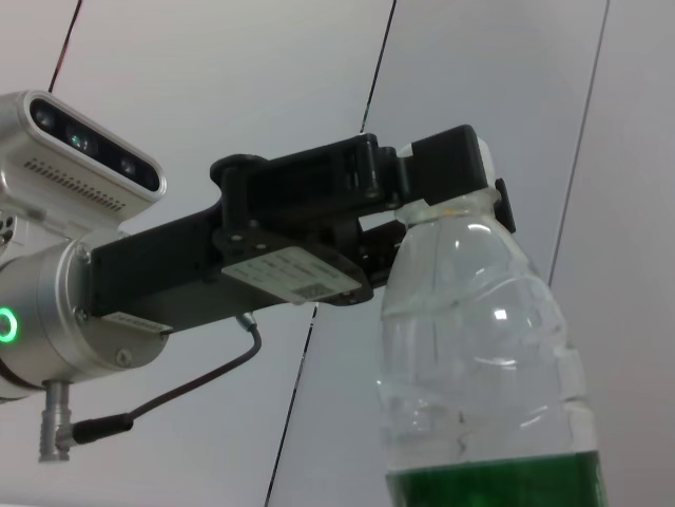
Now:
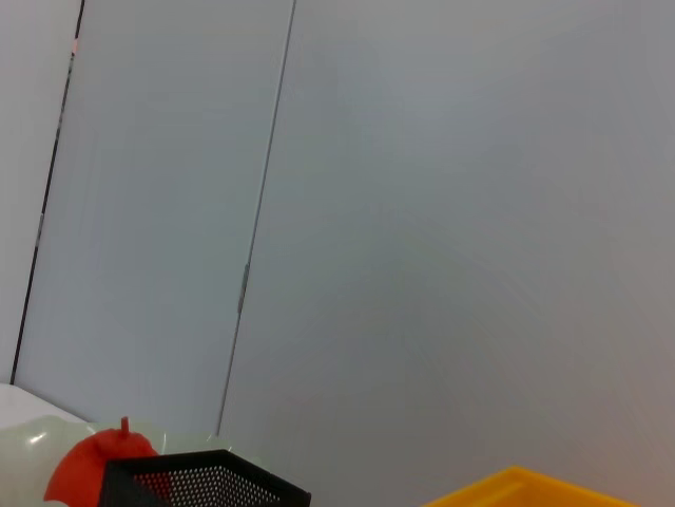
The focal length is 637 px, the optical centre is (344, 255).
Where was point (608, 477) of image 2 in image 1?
out of view
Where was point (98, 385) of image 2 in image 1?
out of view
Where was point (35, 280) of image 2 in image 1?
[290, 420]
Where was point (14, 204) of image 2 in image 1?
[280, 346]
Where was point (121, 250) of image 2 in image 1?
[375, 403]
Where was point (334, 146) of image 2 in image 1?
[626, 318]
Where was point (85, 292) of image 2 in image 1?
[337, 441]
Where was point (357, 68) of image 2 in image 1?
[654, 233]
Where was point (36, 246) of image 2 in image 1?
[294, 386]
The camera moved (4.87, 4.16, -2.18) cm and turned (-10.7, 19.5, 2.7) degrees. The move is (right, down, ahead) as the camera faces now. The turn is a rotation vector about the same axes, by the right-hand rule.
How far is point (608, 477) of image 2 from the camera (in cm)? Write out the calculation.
In image 1: out of view, so can't triangulate
Depth by eye ≈ 41.2 cm
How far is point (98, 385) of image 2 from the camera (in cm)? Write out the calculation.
In image 1: out of view, so can't triangulate
Depth by eye ≈ 74.6 cm
